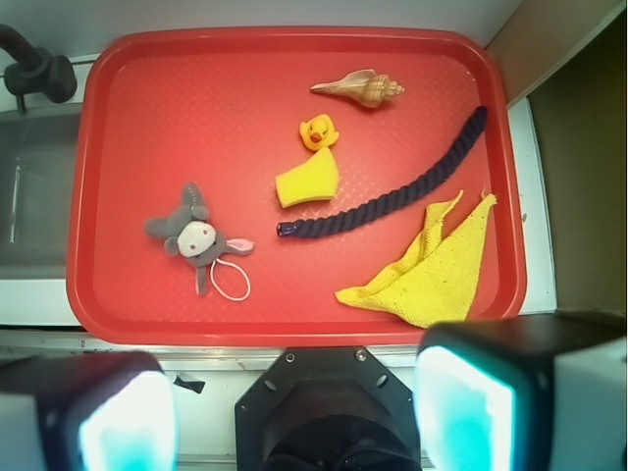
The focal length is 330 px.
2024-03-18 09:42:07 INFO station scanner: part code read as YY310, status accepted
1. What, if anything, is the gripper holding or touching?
The gripper is not holding or touching any object.
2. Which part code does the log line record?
YY310
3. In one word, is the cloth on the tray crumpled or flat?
Crumpled
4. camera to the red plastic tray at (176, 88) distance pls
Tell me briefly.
0.32 m.
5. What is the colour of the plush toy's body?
Grey
